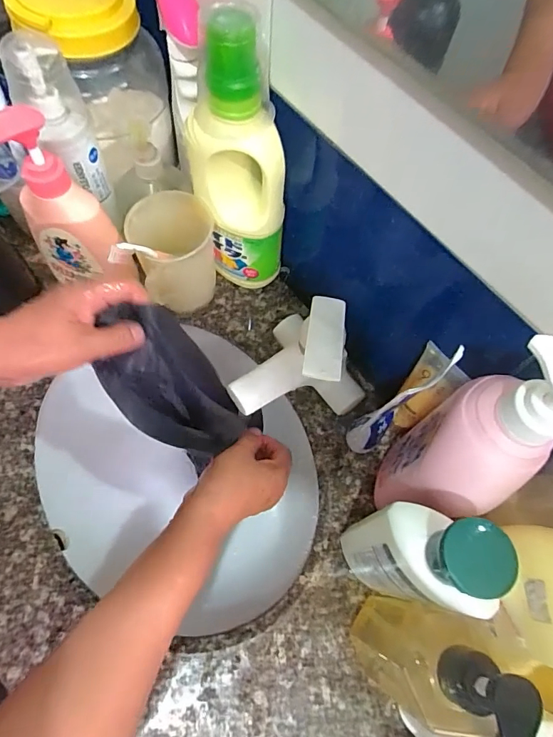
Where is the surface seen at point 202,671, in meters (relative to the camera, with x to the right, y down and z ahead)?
(-0.065, 0.265, 0.374)

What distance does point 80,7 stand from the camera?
39.8 cm

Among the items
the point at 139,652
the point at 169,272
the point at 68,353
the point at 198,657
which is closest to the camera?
the point at 139,652

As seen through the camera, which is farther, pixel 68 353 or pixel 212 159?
pixel 212 159

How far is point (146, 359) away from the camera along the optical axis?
390 mm

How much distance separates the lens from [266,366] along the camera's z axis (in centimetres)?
44.8

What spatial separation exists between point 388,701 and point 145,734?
206 millimetres

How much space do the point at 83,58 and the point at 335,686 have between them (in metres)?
0.624

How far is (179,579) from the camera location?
1.020 feet

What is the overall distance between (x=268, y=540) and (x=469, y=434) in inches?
12.89

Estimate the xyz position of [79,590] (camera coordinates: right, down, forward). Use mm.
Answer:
(-183, 206, 398)

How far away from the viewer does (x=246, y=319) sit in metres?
0.528

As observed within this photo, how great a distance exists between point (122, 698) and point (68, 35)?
1.745 ft

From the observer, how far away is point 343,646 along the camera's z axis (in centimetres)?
38.9

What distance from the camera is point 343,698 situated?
372mm

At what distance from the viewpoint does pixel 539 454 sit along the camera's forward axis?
26.2 centimetres

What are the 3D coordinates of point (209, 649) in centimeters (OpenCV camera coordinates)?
(-6.0, 25.1, 38.2)

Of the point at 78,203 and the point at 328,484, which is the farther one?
the point at 328,484

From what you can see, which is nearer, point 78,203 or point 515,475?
point 515,475

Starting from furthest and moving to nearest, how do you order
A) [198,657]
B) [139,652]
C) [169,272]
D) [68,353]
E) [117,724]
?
[169,272] → [198,657] → [68,353] → [139,652] → [117,724]

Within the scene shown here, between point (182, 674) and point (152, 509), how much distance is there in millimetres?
209

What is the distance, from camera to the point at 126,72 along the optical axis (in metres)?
0.438

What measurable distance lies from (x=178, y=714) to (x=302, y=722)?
4.14 inches
